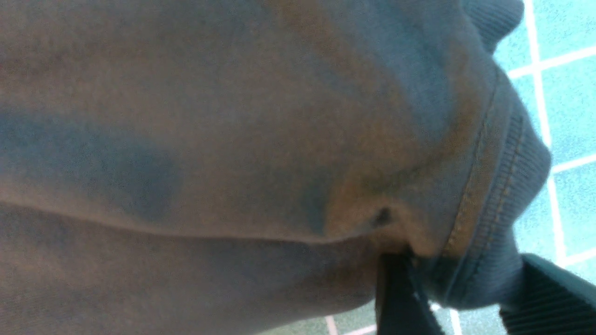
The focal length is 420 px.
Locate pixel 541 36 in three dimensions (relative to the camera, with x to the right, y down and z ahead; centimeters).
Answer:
(8.0, -4.7, 14.4)

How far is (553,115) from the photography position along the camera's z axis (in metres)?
0.155

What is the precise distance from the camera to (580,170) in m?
0.168

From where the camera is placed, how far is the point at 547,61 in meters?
0.147

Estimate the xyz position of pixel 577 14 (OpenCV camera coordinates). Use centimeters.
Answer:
(9.3, -5.5, 14.4)

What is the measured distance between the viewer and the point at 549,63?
0.147 metres

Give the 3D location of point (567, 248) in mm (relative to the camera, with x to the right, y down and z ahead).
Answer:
(107, 30, 174)

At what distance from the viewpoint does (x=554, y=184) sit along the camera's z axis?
0.550 feet

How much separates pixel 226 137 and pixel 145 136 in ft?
0.079

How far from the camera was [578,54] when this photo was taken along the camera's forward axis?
0.148 m

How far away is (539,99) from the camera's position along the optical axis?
0.496ft

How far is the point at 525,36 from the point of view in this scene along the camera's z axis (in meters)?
0.143

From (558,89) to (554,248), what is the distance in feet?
0.214

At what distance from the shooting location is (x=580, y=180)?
0.558ft
